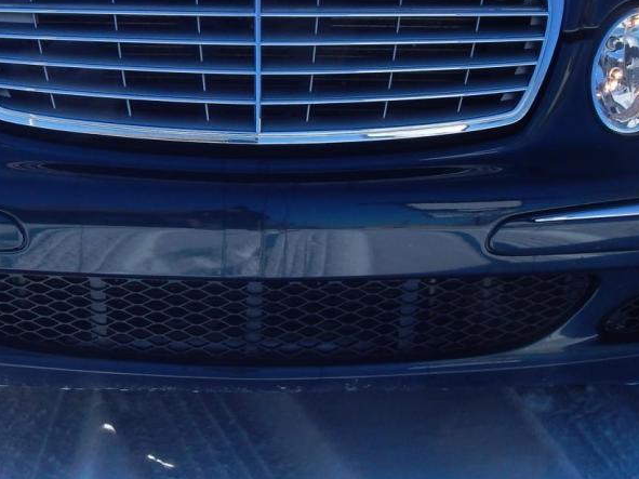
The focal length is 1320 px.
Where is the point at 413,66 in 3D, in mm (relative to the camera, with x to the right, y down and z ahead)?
(134, -248, 1901)

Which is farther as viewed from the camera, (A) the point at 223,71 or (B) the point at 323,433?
(B) the point at 323,433

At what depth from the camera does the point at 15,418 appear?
2.32 metres

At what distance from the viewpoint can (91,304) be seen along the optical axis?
1.87 m

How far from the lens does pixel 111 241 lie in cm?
179

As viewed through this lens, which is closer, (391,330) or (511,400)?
(391,330)

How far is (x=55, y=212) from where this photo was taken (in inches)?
70.3

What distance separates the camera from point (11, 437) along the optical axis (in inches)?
88.6

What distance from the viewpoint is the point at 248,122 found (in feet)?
6.09

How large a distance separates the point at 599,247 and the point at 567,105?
21 centimetres

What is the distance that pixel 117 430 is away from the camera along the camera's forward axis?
2301 millimetres

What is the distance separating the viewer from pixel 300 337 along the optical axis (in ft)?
6.28

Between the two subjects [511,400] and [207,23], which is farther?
[511,400]

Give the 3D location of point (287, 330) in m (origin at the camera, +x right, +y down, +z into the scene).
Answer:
(-0.05, 0.13, 1.91)

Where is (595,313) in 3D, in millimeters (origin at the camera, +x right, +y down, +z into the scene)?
(397, 105, 1972)

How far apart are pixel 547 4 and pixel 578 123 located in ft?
0.59

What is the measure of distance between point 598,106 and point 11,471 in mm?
1081

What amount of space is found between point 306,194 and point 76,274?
1.11ft

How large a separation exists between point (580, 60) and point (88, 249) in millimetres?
758

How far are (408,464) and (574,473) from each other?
269 mm

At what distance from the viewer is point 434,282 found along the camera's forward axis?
1912 millimetres
